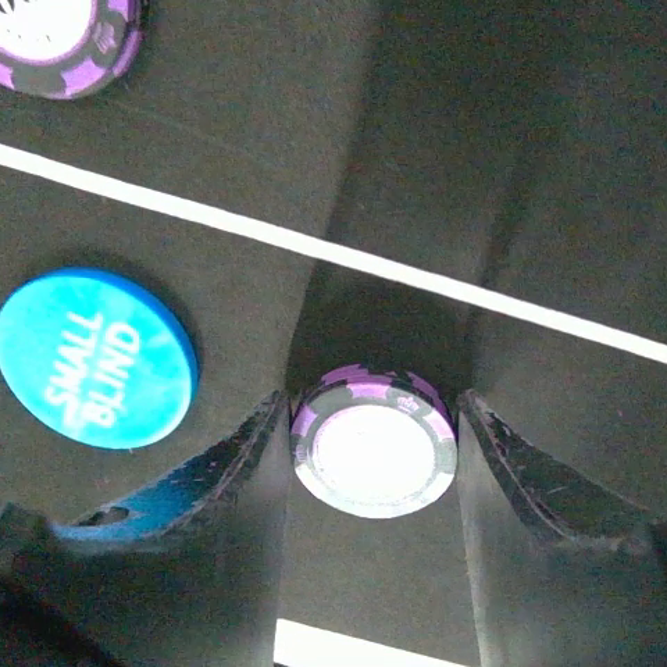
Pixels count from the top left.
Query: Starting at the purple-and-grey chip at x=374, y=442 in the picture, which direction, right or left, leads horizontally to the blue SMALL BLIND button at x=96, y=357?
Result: left
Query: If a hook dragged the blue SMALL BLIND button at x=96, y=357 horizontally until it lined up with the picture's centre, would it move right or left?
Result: right
